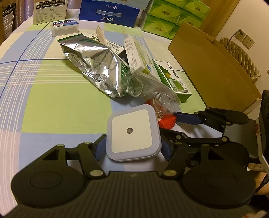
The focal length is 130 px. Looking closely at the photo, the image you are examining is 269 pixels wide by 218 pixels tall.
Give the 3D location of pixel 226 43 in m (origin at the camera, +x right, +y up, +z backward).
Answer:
(0.709, 0.493, -0.668)

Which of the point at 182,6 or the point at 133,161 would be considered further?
the point at 182,6

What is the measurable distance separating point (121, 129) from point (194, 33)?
0.359 metres

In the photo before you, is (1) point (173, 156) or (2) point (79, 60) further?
(2) point (79, 60)

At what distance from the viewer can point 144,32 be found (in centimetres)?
45.9

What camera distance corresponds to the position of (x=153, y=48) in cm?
39.0

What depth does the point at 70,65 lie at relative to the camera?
0.755 feet

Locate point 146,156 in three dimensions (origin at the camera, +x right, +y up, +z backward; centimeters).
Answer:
(1.3, -4.8, -11.5)

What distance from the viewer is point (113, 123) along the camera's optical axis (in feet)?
0.477

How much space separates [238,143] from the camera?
0.113 m

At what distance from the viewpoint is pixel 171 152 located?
0.327ft

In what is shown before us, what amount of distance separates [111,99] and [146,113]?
0.099 metres

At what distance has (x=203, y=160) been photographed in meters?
0.068

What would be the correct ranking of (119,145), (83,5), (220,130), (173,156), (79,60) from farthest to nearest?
(83,5) > (79,60) > (220,130) > (119,145) > (173,156)

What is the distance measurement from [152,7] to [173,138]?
481 mm

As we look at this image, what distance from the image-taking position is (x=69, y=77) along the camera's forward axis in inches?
8.30

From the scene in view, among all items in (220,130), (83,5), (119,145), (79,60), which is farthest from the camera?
(83,5)

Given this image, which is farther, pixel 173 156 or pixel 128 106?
pixel 128 106

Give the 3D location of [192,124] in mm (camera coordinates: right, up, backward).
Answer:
(102, -30, -199)

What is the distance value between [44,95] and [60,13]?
1.234 feet

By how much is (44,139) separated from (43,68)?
15.2 cm

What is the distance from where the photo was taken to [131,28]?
44.0cm

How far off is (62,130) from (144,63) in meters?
0.183
